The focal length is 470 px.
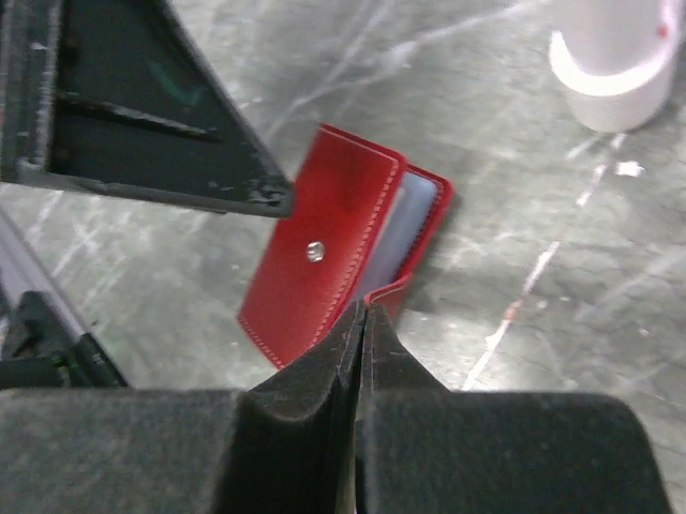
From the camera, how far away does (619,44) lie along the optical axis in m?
0.12

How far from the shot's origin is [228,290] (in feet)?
0.92

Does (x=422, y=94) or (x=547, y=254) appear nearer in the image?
(x=547, y=254)

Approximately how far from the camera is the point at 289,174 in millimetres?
262

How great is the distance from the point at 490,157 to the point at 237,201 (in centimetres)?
10.8

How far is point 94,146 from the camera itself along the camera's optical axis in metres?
0.14

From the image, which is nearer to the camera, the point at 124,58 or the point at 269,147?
the point at 124,58

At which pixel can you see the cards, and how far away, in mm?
(409, 230), 198 mm

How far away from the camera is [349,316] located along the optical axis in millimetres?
130

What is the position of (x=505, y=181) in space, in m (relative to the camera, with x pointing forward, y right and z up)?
(0.191, 0.069, 0.032)

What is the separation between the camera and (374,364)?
92 millimetres

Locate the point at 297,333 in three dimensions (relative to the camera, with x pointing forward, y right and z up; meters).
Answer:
(0.202, -0.019, -0.033)

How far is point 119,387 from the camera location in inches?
13.17

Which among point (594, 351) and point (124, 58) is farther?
point (594, 351)

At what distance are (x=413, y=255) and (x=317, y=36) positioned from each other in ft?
0.47

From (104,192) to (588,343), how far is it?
0.557 ft

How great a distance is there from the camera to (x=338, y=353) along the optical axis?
99 mm

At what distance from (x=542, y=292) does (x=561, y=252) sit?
0.058 ft
